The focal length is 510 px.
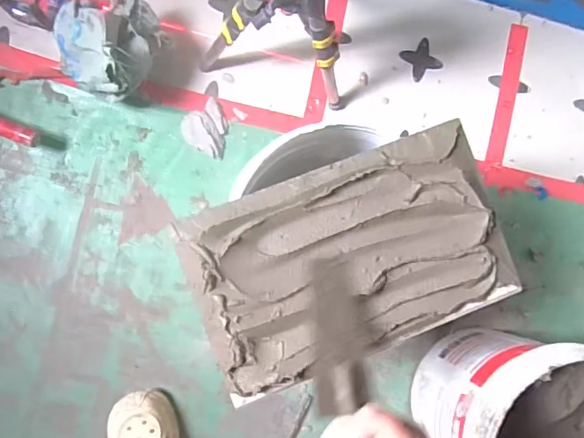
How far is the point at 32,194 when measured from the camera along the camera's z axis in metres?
1.002

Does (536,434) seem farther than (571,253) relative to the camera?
No

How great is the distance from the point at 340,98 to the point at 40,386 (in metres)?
0.799

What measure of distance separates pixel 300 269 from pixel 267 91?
52.7 centimetres

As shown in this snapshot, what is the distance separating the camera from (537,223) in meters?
1.057

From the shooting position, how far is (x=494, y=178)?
106.1 centimetres

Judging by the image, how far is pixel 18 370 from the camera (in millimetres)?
976

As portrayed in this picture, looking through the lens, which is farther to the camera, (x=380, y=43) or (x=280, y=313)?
(x=380, y=43)

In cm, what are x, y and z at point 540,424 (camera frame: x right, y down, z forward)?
(38.5, 31.8, 78.1)

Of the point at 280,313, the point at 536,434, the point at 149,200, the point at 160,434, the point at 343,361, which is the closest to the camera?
the point at 343,361

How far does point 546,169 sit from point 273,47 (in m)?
0.620

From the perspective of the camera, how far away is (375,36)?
41.07 inches

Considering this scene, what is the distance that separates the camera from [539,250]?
105.5 cm

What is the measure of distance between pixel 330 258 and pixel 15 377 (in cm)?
70.6

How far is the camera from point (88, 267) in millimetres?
992

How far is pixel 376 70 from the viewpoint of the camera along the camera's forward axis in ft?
3.418

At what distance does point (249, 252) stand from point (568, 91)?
0.836m

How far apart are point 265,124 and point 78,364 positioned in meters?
0.588

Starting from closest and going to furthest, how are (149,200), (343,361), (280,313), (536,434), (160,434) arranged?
(343,361) → (280,313) → (536,434) → (160,434) → (149,200)

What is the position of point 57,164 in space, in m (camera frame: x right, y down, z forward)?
(-0.453, -0.106, 1.007)

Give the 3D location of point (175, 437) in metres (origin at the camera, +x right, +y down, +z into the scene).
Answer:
(-0.212, 0.399, 0.942)

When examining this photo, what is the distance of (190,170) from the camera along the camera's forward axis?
1.021m
